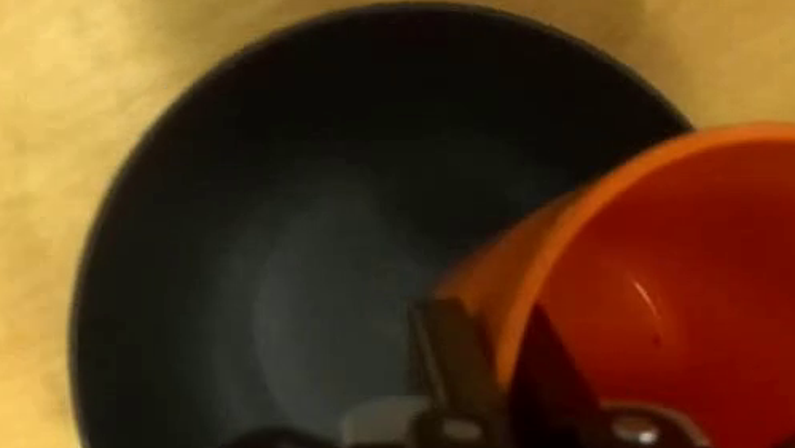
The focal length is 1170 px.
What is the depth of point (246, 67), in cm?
28.5
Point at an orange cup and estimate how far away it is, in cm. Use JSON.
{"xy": [768, 281], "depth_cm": 22.0}
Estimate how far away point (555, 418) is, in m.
0.137
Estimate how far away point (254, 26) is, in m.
0.346
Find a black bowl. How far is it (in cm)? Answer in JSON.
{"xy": [378, 137], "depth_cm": 33.5}
